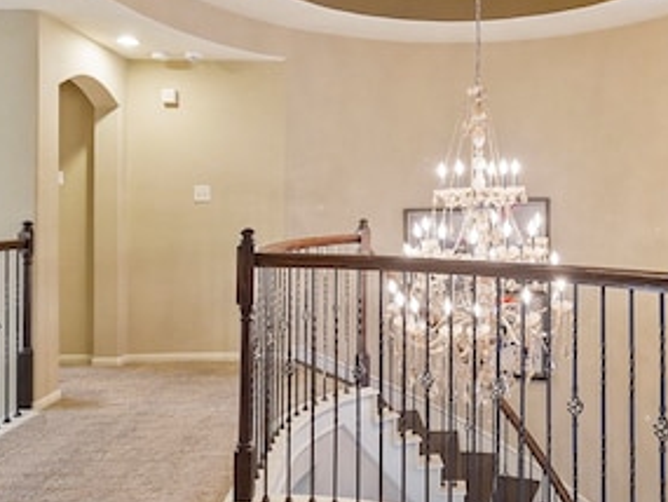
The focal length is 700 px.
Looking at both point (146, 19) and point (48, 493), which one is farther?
point (146, 19)

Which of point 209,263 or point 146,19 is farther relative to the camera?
point 209,263

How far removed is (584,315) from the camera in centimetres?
580

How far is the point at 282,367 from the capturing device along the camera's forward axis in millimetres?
3979

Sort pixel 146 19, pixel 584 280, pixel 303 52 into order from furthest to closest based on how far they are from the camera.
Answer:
pixel 303 52
pixel 146 19
pixel 584 280

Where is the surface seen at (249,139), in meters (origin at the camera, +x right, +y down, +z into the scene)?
(-0.68, -0.97, 6.22)

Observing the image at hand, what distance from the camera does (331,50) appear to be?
6146mm

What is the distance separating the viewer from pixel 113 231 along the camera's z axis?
629cm

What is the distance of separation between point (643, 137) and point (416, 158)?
1963 mm

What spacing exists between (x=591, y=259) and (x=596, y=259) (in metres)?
0.04

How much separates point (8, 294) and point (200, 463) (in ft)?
6.49

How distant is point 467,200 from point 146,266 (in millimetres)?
3384

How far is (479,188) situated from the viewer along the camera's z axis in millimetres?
3949

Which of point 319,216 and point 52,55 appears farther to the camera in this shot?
point 319,216

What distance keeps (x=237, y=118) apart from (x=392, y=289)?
238cm

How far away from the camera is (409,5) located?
18.5 feet

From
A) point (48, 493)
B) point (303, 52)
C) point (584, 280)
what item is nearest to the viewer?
point (584, 280)

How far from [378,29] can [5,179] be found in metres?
2.94

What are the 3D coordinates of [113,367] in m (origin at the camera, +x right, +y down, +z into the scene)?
(-1.74, 0.93, 6.27)

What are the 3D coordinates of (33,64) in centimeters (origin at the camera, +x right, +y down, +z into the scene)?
(-188, -122, 485)

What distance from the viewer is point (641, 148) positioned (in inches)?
210

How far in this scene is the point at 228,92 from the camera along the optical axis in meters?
6.20

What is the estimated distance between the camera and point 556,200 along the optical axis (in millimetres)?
5883
